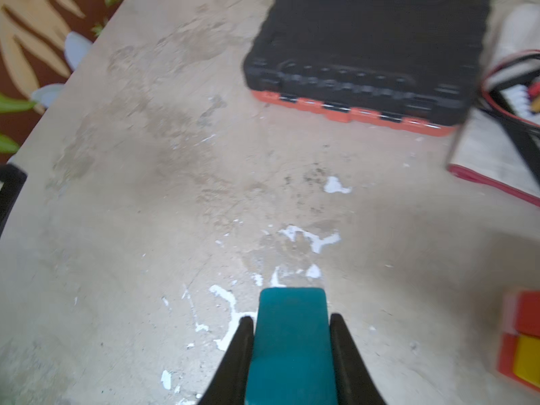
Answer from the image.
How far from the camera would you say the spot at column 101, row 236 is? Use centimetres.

33.7

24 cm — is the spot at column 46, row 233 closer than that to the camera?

No

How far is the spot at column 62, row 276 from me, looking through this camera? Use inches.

13.1

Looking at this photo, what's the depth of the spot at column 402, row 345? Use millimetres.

207

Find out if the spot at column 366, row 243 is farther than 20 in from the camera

No

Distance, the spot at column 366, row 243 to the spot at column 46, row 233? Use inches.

17.9

